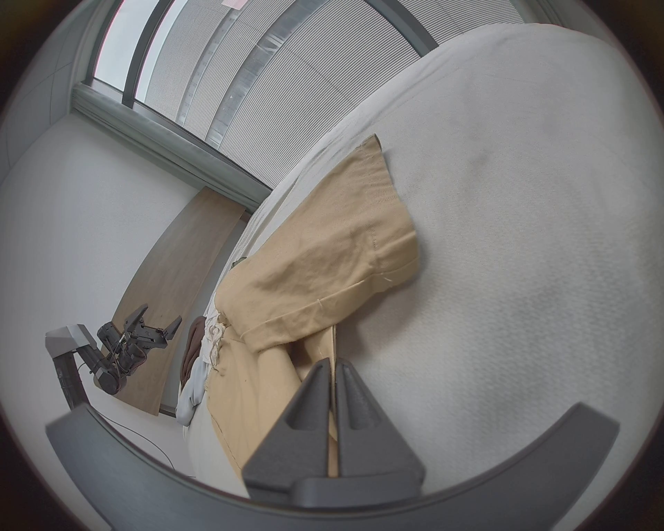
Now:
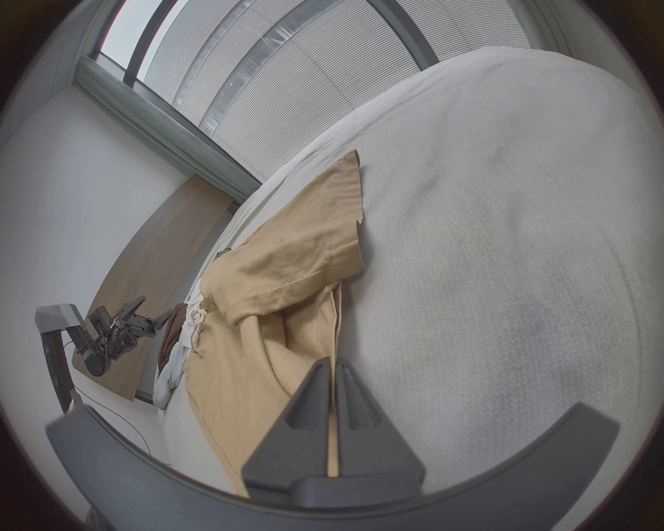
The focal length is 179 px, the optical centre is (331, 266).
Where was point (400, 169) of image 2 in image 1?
[438, 146]
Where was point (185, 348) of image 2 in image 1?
[205, 365]
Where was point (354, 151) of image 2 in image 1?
[373, 136]
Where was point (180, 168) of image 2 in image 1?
[189, 182]
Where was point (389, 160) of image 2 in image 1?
[419, 140]
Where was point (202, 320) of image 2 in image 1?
[220, 335]
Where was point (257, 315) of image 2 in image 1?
[286, 344]
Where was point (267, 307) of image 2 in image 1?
[295, 332]
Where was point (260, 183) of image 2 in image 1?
[271, 188]
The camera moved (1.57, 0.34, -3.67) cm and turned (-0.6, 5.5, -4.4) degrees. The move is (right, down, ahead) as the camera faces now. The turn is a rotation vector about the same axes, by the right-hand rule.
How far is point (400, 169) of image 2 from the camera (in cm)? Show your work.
Same point in image 1: (438, 146)
Lens distortion: too large to triangulate
Estimated depth: about 17.2 cm
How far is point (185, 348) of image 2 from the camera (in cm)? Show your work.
Same point in image 1: (205, 365)
Lens distortion: too large to triangulate
Estimated depth: about 37.3 cm
